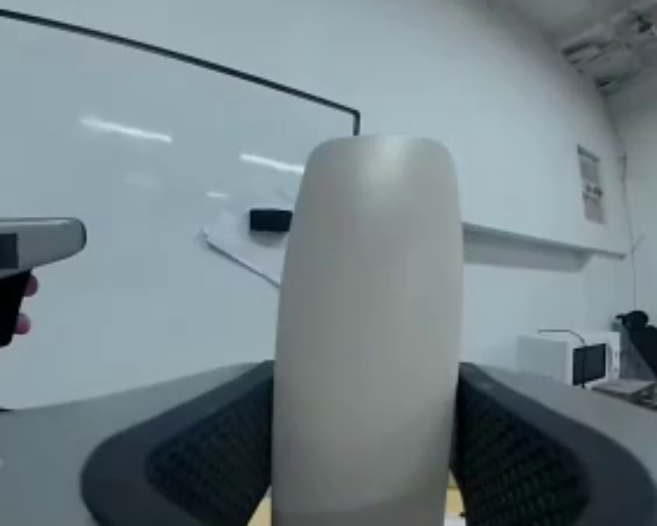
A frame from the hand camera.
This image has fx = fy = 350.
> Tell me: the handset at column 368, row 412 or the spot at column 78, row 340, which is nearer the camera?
The handset at column 368, row 412, I think.
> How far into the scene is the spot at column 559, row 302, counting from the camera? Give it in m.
Looks like 2.026 meters.
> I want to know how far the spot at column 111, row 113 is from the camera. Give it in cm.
I'd estimate 74.3 centimeters.
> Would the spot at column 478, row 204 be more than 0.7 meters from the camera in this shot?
Yes
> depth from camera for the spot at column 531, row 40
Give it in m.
It's about 1.949 meters away.
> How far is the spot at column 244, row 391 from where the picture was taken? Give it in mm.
Estimated at 86 millimeters.
